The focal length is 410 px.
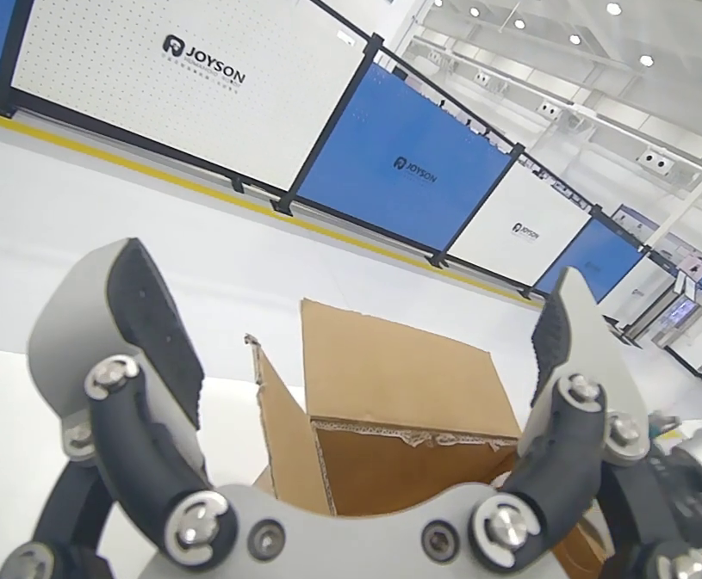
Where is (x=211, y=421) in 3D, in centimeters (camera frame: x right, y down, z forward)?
(-16.0, 15.2, 48.3)

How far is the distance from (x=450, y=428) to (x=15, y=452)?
1.316 ft

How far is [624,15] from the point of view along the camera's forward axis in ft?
22.263

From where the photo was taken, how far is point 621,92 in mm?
7721

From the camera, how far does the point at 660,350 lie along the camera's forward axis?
19.515 feet

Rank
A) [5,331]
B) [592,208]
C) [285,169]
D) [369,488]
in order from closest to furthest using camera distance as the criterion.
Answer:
[369,488] < [5,331] < [285,169] < [592,208]

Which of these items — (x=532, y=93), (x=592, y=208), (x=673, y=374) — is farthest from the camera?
(x=532, y=93)

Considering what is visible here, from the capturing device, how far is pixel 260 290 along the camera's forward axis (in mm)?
1818

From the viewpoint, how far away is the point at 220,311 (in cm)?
156.8

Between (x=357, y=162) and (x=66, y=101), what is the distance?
1581 mm

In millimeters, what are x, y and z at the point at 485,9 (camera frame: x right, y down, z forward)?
(3001, -6248, 8510)

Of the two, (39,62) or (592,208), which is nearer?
(39,62)

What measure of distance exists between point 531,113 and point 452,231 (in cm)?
650.1

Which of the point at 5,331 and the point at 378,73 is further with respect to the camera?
the point at 378,73

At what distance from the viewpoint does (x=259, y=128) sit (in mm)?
2215

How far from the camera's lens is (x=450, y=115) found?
2.556 meters

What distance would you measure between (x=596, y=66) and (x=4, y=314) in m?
10.214

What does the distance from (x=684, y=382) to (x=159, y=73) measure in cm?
648.4

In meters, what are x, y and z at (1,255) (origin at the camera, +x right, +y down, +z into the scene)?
(-1.060, -0.098, 1.204)

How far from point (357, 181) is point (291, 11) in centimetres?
107.6

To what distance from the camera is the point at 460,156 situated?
2.799 meters

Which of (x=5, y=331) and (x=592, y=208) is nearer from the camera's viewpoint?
(x=5, y=331)

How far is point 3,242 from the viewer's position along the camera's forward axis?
1.242 meters
